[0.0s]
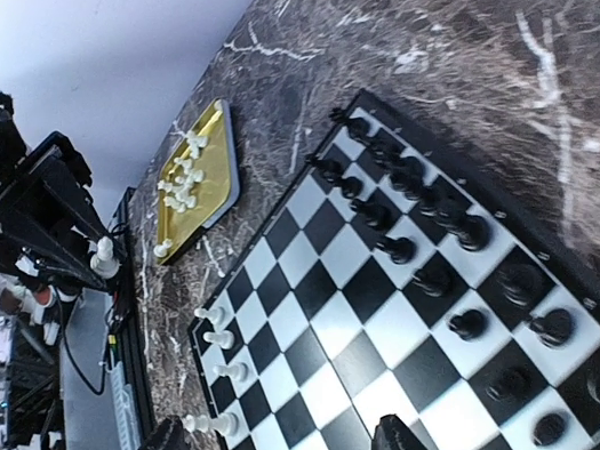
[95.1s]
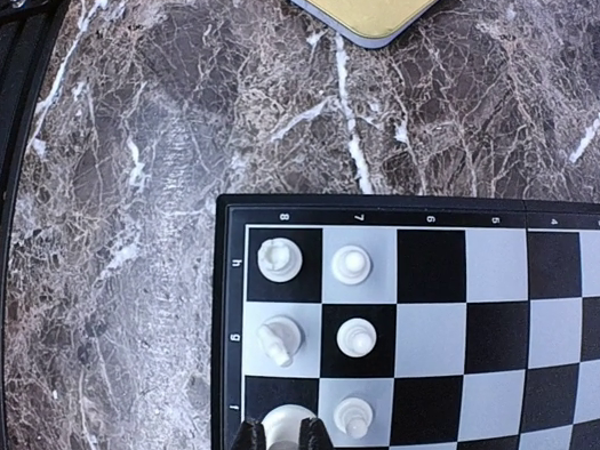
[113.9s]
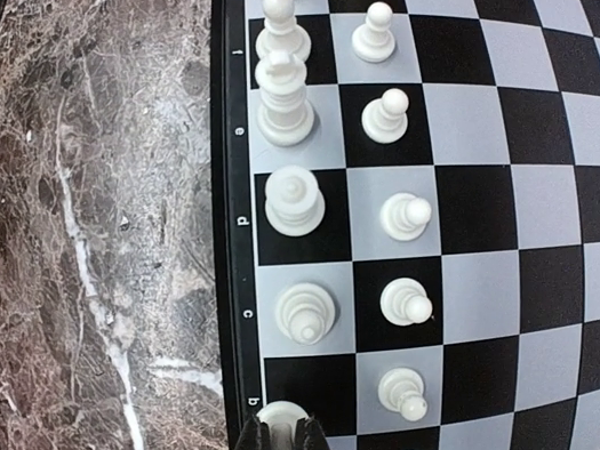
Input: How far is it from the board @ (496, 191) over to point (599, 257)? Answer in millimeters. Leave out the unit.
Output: 57
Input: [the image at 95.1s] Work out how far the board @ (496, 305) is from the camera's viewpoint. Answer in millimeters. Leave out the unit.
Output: 156
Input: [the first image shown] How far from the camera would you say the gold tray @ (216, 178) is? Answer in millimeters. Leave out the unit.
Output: 452
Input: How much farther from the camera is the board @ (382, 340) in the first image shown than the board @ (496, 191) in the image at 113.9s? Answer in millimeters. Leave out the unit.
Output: 80
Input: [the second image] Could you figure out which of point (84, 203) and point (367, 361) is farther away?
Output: point (84, 203)
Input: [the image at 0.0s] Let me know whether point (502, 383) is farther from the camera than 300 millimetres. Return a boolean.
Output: False
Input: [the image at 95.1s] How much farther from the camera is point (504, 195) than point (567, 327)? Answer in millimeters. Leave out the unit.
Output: 28
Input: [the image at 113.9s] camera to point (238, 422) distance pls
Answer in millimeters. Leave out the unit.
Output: 130
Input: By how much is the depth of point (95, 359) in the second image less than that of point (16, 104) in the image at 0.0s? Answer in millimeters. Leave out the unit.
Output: 373
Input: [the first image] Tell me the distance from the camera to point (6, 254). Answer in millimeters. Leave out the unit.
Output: 229
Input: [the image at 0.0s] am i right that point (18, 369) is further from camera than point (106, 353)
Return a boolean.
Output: True
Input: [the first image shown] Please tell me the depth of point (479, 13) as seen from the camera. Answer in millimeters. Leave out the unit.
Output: 239
